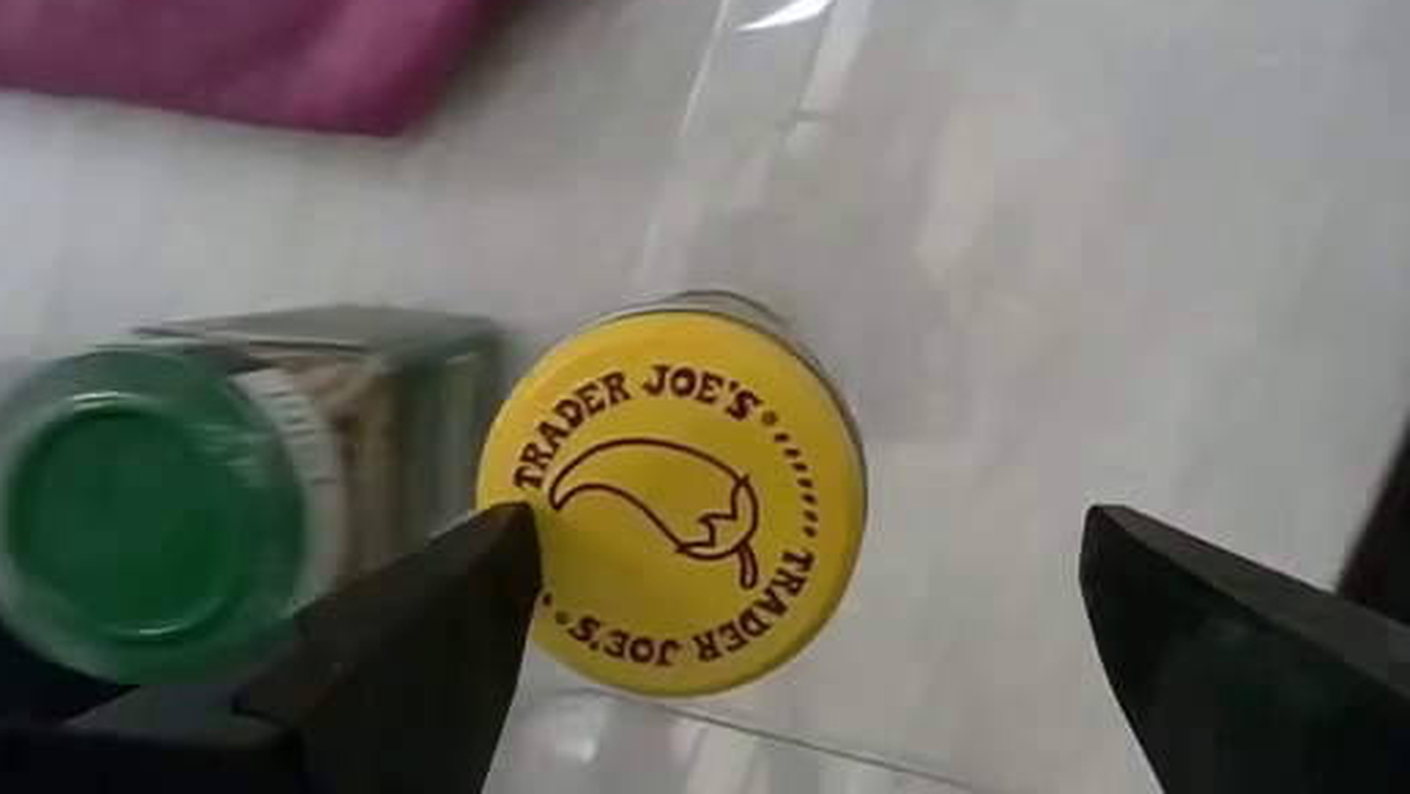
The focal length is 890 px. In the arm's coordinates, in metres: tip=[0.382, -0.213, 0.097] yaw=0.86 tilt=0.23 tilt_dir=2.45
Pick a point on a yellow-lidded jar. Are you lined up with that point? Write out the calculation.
Yellow-lidded jar: pixel (672, 439)
Spot straight below the gripper: (819, 550)
Gap right in the picture ≈ -0.017 m
Gap up in the picture ≈ 0.014 m
Picture right, in the arm's axes = (cos(yaw), sin(yaw)) = (cos(0.86), sin(0.86)) = (0.652, 0.758)
Picture up, in the arm's axes = (-sin(yaw), cos(yaw)) = (-0.758, 0.652)
Move = gap right · picture right + gap up · picture up = -0.017 · (0.652, 0.758) + 0.014 · (-0.758, 0.652) = (-0.022, -0.004) m
Target = tip + move = (0.382, -0.213) + (-0.022, -0.004) = (0.360, -0.217) m
Distance to move = √((-0.022)² + (-0.004)²) = 0.022 m
Lined up (within 0.02 m)? 0.022 ≥ 0.02, so no
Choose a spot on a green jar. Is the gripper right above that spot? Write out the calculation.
Green jar: pixel (223, 461)
Spot straight below the gripper: (819, 550)
Gap right in the picture ≈ -0.072 m
Gap up in the picture ≈ 0.012 m
Picture right, in the arm's axes = (cos(yaw), sin(yaw)) = (cos(0.86), sin(0.86)) = (0.652, 0.758)
Picture up, in the arm's axes = (-sin(yaw), cos(yaw)) = (-0.758, 0.652)
Move = gap right · picture right + gap up · picture up = -0.072 · (0.652, 0.758) + 0.012 · (-0.758, 0.652) = (-0.056, -0.047) m
Target = tip + move = (0.382, -0.213) + (-0.056, -0.047) = (0.326, -0.260) m
Distance to move = √((-0.056)² + (-0.047)²) = 0.073 m
Lined up (within 0.02 m)? 0.073 ≥ 0.02, so no
